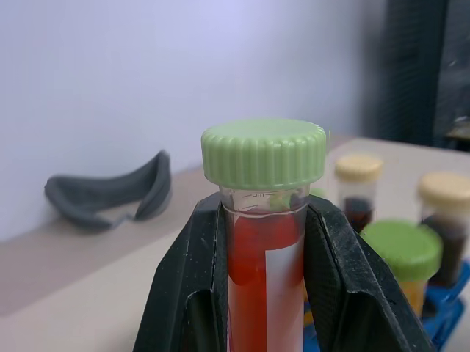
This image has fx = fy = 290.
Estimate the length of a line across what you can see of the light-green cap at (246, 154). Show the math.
Actual span ≈ 3.0 cm
Edges: (203, 154), (324, 154)
Apparent span = 324 − 203 = 121 px
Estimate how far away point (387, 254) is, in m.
0.137
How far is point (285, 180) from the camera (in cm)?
6.6
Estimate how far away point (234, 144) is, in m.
0.066
